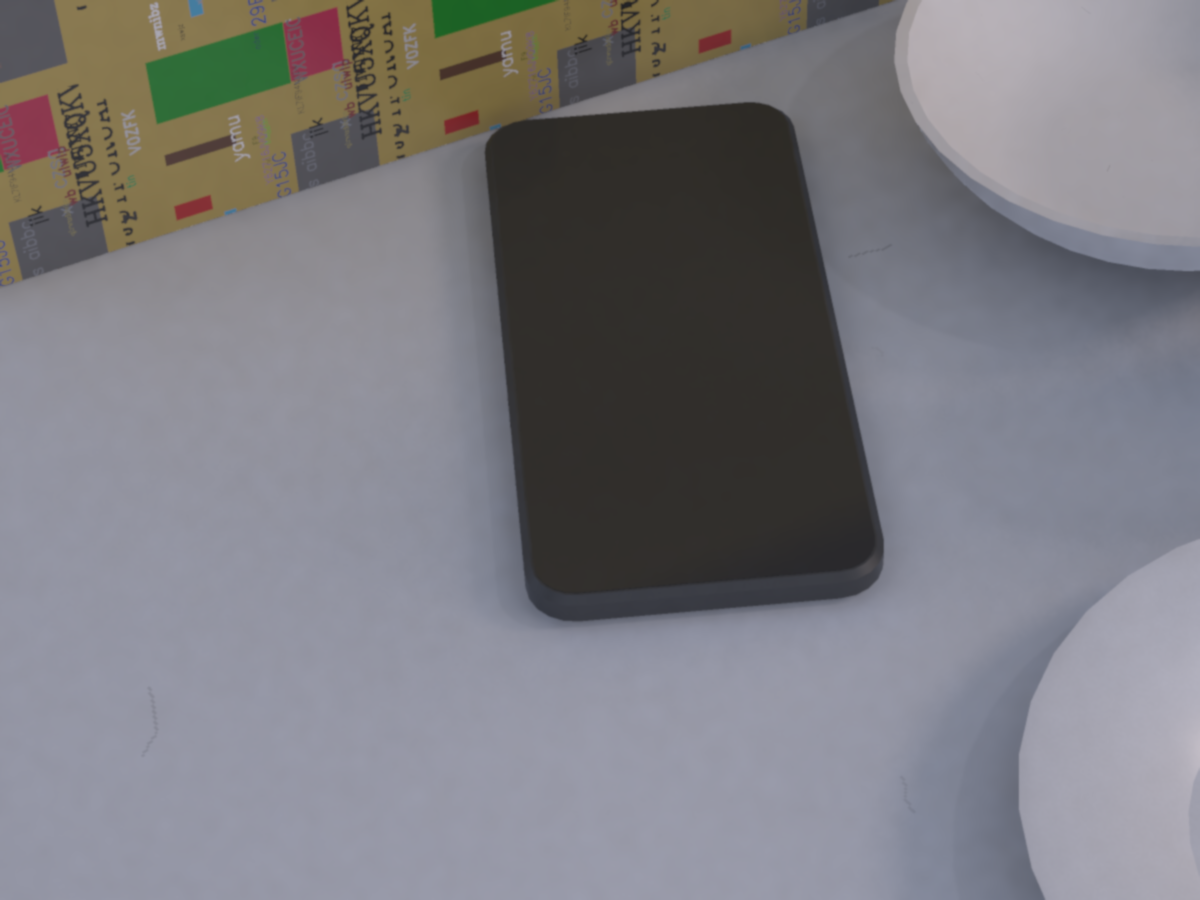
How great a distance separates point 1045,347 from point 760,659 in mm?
111

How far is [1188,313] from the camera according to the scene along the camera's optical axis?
24.30 inches

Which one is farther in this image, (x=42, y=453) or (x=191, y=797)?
(x=42, y=453)

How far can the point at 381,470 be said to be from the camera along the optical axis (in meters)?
0.591

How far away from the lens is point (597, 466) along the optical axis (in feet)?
1.898

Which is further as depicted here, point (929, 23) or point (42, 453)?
point (929, 23)

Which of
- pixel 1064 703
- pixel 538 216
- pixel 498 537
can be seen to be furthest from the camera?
pixel 538 216

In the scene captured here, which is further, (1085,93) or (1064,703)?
(1085,93)

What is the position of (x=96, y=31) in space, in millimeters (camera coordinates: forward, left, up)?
(598, 110, 92)

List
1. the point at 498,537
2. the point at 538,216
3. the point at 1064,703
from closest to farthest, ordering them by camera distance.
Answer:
1. the point at 1064,703
2. the point at 498,537
3. the point at 538,216

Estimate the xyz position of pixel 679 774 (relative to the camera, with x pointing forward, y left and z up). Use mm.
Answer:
(533, -15, -63)

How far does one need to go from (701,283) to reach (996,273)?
0.227 ft

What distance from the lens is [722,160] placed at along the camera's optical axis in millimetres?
646

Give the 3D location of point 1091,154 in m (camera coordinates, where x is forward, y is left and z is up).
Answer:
(0.650, -0.117, 0.070)

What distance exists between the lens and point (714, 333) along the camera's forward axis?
605mm

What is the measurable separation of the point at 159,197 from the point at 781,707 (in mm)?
200

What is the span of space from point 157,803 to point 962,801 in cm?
15.6

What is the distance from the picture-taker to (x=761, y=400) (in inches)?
23.25

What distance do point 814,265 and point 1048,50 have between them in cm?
9.7

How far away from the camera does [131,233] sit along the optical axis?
64.0cm

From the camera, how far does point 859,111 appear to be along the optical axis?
2.197 feet

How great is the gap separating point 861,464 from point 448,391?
0.095 metres

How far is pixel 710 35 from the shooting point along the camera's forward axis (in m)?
0.678
